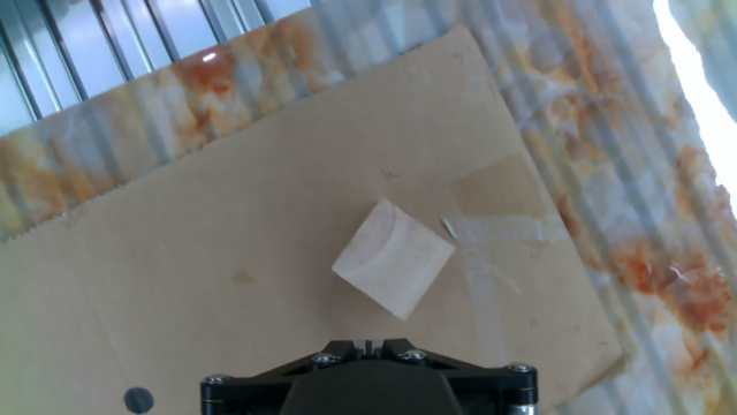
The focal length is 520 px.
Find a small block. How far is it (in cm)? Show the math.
Pixel: (395, 255)
Endpoints: (357, 233), (429, 284)
Size in the image = √((429 − 357)² + (284 − 233)²) = 88 px
Physical size ≈ 5.8 cm
Depth = focal length × physical size / size in the image = 520 × 5.8 / 88 = 34.3 cm
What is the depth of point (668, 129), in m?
0.41
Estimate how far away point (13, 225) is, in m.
0.41
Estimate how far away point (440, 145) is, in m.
0.40
